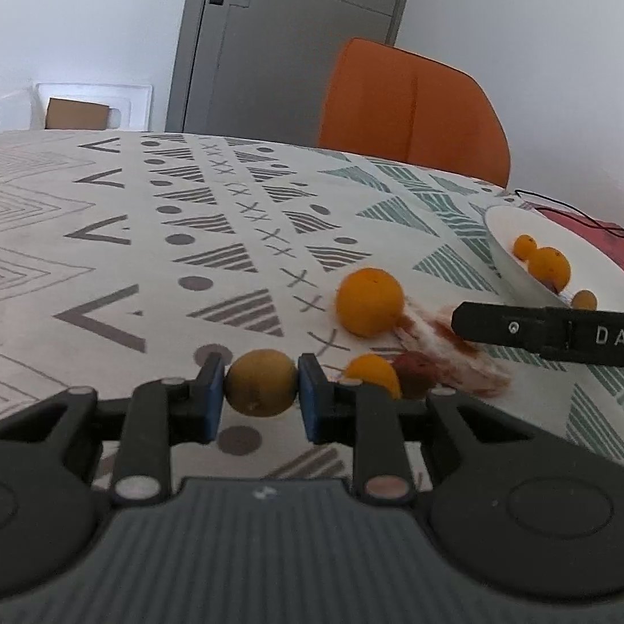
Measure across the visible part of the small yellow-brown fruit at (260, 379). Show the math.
True size ≈ 2.3 cm
Edge pixels: (260, 349), (260, 417)
Size in the image = 417 - 349 = 68 px
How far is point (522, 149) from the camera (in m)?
1.027
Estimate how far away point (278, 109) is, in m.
1.652
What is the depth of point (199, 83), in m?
1.512
